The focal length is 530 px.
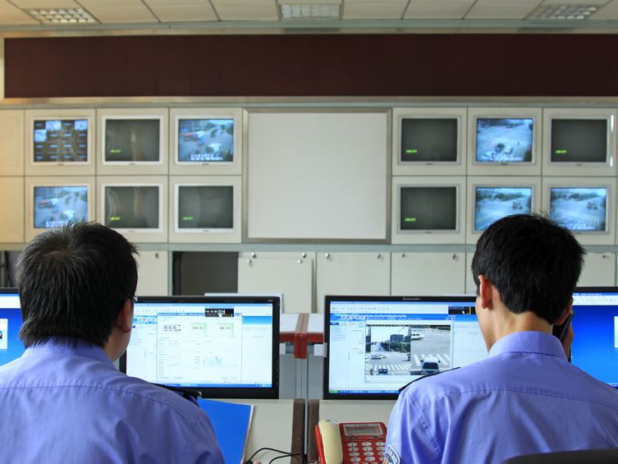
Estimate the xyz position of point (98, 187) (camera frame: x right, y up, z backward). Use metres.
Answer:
(-1.64, 0.35, -4.21)

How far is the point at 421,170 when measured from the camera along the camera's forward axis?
13.3 feet

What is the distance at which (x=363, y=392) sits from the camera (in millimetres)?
1651

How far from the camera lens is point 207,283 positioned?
4.61 metres

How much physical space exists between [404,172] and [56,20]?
9.75ft

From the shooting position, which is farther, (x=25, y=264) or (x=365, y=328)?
(x=365, y=328)

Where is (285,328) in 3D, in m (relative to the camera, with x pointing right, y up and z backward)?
(-0.10, -0.39, -2.19)

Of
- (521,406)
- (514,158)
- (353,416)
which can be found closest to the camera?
(521,406)

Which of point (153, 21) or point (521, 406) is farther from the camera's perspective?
point (153, 21)

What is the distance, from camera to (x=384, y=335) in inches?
64.6

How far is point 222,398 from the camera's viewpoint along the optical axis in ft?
5.50

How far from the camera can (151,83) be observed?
4265 millimetres

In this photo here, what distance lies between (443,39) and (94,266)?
153 inches

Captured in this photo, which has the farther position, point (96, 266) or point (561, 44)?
point (561, 44)

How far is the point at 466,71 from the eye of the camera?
4.17 m

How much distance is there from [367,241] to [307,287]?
1.92 ft

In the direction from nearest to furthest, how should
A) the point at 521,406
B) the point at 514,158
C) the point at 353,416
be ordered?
1. the point at 521,406
2. the point at 353,416
3. the point at 514,158

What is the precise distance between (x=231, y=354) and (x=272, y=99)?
289 centimetres

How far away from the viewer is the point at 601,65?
4.13m

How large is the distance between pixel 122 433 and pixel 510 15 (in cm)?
420

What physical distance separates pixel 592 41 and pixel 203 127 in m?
3.12

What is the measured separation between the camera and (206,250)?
4209mm

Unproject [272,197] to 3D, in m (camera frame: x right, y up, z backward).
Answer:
(-0.29, 0.27, -4.17)
